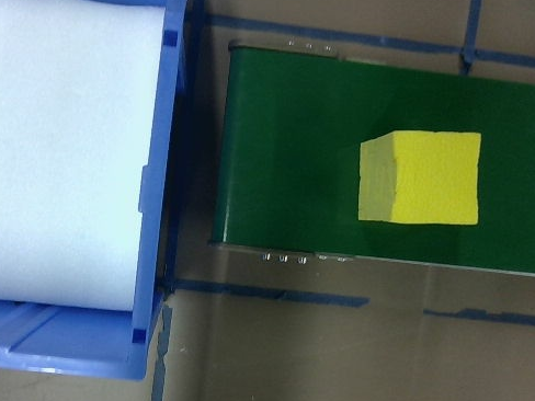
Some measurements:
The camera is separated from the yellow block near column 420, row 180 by 32.1cm.
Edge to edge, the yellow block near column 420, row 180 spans 8.1cm.
